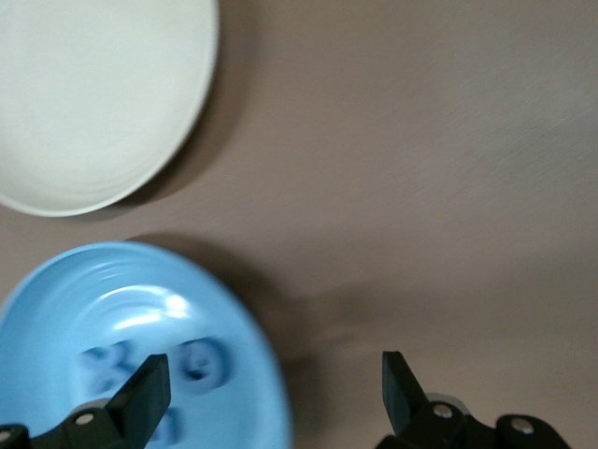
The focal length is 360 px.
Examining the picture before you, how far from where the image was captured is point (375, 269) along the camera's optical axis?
0.624ft

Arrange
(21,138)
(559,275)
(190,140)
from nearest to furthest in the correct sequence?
(559,275) → (190,140) → (21,138)

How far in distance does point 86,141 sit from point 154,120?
0.06 m

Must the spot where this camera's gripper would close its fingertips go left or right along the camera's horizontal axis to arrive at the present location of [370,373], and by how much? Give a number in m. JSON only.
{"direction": "right", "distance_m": 0.049}

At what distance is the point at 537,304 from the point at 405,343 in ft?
0.22

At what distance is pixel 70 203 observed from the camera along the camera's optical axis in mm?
226

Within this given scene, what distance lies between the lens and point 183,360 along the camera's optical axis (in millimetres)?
215

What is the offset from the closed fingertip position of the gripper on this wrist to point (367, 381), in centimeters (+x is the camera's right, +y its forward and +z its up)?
(4.7, 3.0, -2.4)

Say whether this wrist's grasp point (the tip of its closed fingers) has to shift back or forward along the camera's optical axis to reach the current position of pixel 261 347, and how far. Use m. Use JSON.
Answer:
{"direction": "forward", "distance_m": 0.037}

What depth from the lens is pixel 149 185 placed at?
0.23 meters

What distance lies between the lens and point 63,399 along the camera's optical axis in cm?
23.6

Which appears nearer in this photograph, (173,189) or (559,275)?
(559,275)

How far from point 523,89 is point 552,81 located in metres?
0.01

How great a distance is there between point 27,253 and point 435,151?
27.1 centimetres

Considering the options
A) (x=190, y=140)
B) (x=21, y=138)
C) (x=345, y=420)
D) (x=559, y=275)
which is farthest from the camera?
(x=21, y=138)

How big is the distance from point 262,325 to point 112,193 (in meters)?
0.12

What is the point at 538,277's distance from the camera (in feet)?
0.57

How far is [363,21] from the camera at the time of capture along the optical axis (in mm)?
187

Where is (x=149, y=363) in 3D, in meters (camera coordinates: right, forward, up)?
(-0.058, 0.138, -0.053)

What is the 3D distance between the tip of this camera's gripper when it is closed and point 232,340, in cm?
5.5

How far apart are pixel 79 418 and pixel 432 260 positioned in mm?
158

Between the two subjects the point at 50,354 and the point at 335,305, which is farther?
the point at 50,354

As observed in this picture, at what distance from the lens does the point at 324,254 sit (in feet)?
0.66

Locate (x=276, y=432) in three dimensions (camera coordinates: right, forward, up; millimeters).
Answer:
(-14, 202, -116)

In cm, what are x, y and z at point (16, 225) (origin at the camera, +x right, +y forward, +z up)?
(-19.9, 25.0, 0.0)

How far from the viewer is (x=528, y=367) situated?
0.574 ft

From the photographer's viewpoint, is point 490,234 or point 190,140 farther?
point 190,140
